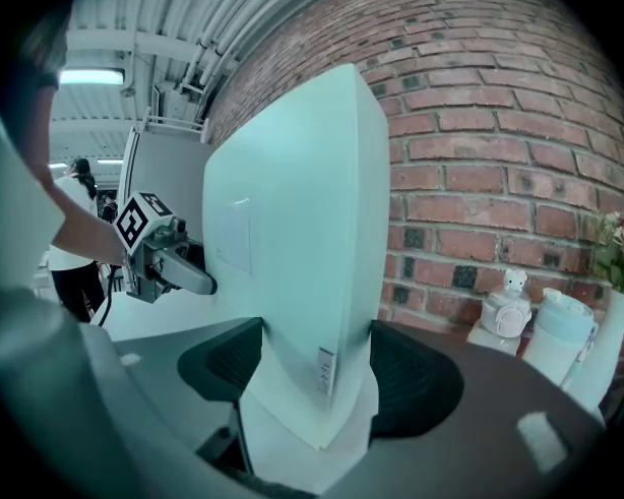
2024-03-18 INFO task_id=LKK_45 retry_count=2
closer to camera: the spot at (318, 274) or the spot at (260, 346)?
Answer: The spot at (318, 274)
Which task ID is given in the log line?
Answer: The task ID is LKK_45.
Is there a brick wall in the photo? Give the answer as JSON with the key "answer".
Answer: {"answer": "yes"}
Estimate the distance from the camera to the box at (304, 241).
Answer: 6.9 cm
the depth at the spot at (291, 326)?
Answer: 8.0 cm
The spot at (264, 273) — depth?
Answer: 9.1 cm
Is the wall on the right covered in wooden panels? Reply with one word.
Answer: No
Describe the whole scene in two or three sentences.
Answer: A gripper with dark, ridged fingers is around a pale box-shaped object standing upright on a white surface, with a brick wall behind it. Another gripper device with a black-and-white marker cube is on the left, and a small bear-like figure, a pale bottle and a vase of flowers stand on the right. In the background, a person with dark hair and a white top stands under bright ceiling lights.
